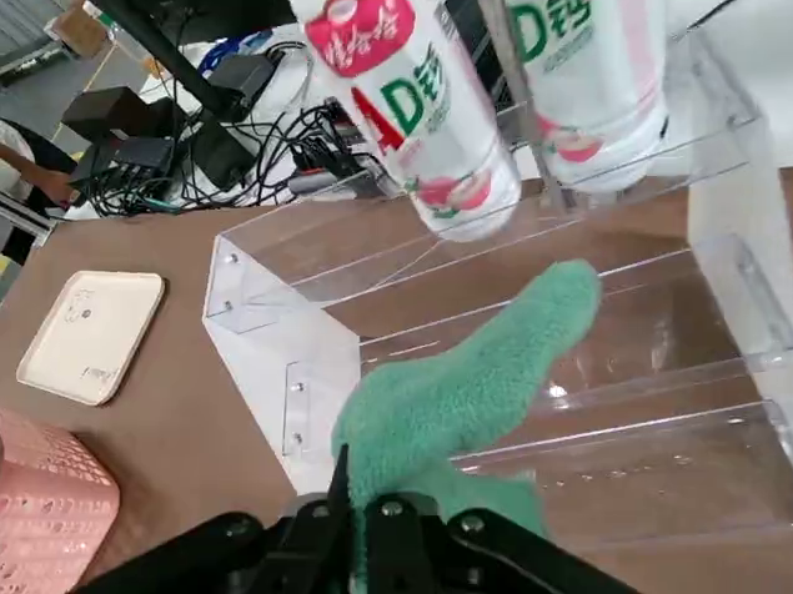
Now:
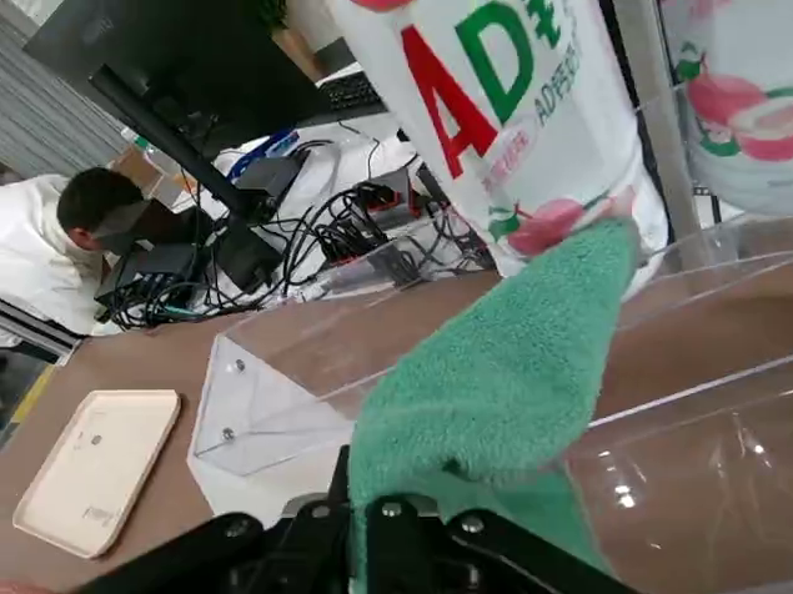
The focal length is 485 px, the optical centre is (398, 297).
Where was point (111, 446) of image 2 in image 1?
[102, 319]
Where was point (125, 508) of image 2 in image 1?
[121, 368]
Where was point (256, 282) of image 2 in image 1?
[232, 182]
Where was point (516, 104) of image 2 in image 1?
[414, 126]
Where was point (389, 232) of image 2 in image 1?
[353, 147]
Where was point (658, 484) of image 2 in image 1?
hidden
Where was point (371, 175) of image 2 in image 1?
hidden
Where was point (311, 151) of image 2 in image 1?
[286, 53]
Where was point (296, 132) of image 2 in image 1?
[271, 29]
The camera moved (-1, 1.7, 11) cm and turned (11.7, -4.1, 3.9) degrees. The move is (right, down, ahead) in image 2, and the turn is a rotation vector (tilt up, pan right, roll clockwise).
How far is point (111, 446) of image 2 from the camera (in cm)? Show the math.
In image 1: (102, 319)
Lens distortion: small
Corrected for the turn = (102, 319) rotated by (-11.7, 4.1, -3.9) degrees = (144, 437)
Shift in x = 144 − 111 = 33 px
Pixels from centre = 144 − 398 = -254 px
Depth = (focal length × move right − pixels from centre × move ahead) ÷ shift = (485 × (-1) − (-254) × 11) ÷ 33 = (-485 − (-2794)) ÷ 33 = 2309 ÷ 33 = 70.0 cm
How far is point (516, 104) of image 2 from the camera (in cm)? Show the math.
In image 1: (414, 126)
Lens distortion: small
Corrected for the turn = (414, 126) rotated by (-11.7, 4.1, -3.9) degrees = (439, 229)
Shift in y = 229 − 104 = 125 px
Pixels from centre = 229 − 297 = -68 px
Depth = (focal length × move down − pixels from centre × move ahead) ÷ shift = (485 × 1.7 − (-68) × 11) ÷ 125 = (824.5 − (-748)) ÷ 125 = 1572.5 ÷ 125 = 12.6 cm
